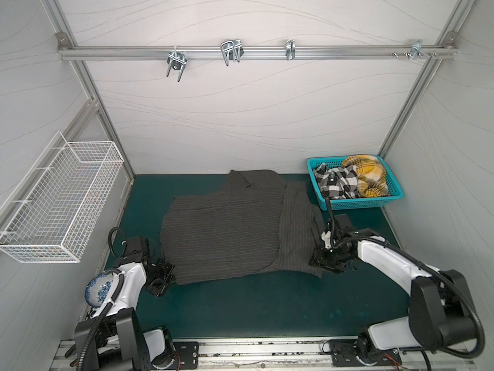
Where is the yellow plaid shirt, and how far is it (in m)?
(372, 182), 1.088 m
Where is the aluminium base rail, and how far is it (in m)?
(235, 356), 0.762 m
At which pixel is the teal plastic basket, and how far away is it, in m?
(340, 182), 1.086 m
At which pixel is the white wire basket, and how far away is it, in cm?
(52, 215), 69.7 cm
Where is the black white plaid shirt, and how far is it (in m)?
(340, 183), 1.086 m
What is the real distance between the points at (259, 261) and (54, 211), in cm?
66.7
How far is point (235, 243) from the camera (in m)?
1.012
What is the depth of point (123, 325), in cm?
42.1
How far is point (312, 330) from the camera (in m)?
0.803
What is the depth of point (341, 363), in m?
0.734
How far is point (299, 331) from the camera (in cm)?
79.8
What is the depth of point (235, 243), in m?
1.007
